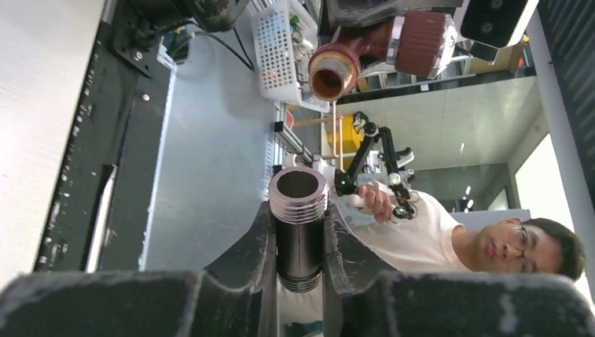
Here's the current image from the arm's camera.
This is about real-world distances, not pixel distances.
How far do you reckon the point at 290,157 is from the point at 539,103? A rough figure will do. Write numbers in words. One hundred seventy-one inches.
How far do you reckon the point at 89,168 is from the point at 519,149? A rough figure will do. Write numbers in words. Two hundred twelve inches.
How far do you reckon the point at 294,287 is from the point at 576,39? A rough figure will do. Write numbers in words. One hundred eighty inches.
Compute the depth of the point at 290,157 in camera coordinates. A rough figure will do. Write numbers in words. Thirty-seven inches.
